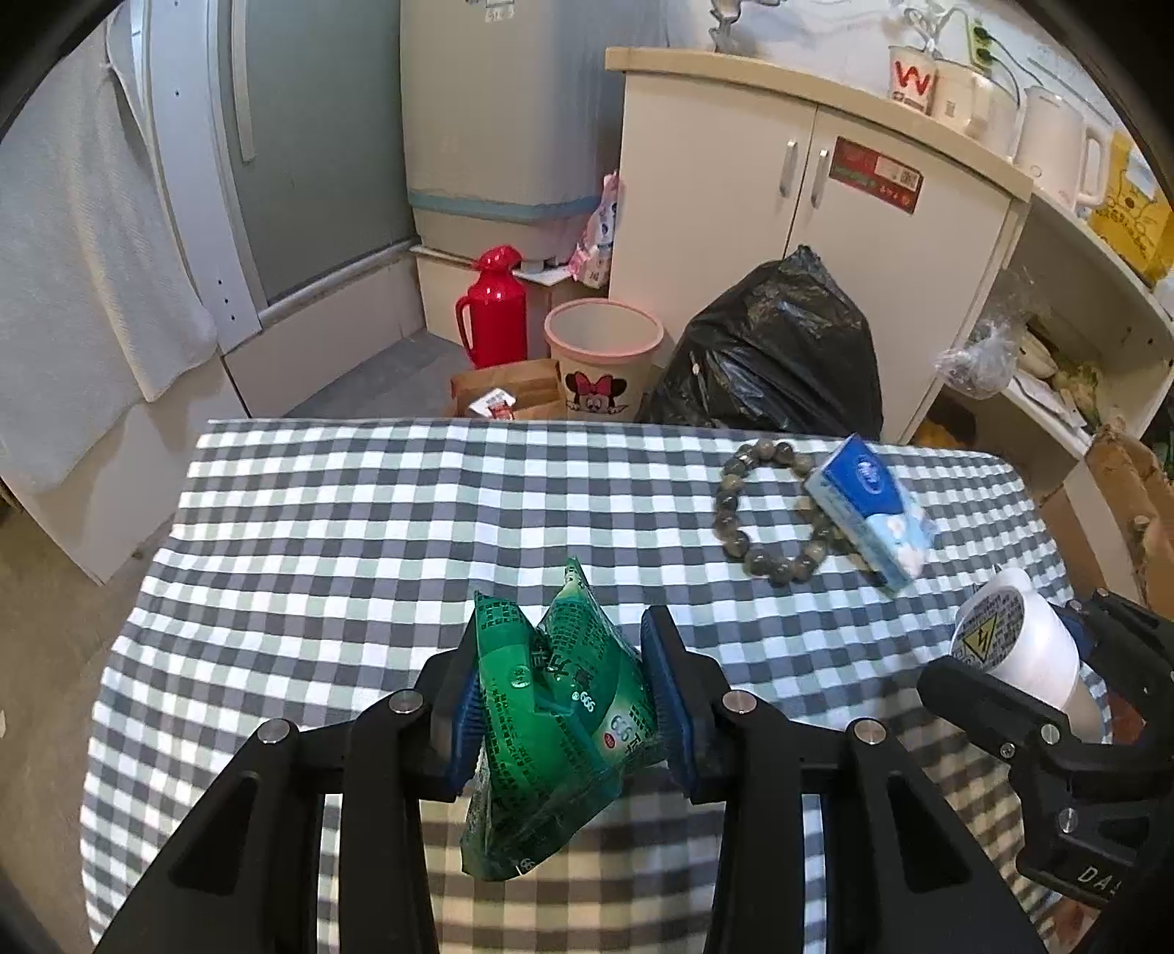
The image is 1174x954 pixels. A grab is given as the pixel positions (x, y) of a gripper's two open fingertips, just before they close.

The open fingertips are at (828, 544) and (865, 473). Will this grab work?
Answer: Yes

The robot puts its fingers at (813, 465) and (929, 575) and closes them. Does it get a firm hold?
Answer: Yes

